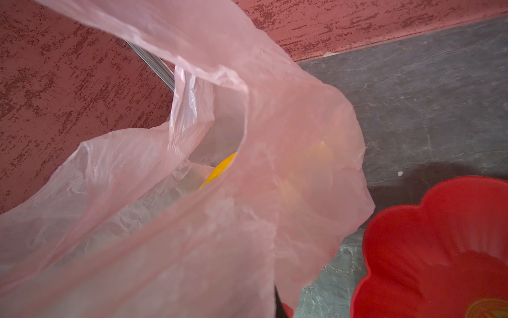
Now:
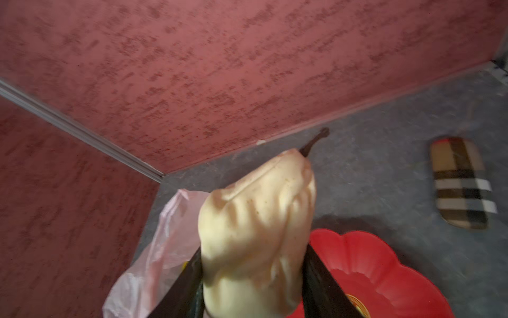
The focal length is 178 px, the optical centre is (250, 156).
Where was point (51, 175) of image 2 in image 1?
[40, 29]
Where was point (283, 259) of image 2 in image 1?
moved
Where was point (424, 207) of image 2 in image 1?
out of view
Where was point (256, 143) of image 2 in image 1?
[323, 56]
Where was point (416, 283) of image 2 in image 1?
out of view
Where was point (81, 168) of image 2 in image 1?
[83, 39]
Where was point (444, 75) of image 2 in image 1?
out of view
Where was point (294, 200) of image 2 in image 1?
moved
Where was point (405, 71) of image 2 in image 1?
out of view
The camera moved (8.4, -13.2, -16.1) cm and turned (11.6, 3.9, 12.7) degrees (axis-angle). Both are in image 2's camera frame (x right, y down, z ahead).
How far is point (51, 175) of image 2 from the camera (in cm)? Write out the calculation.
In image 1: (40, 29)
Lens distortion: small, but non-square pixels can throw off triangulation
Depth ≈ 58.3 cm
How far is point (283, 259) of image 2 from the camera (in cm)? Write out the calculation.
In image 1: it moved, so can't triangulate
Depth ≈ 7.7 cm
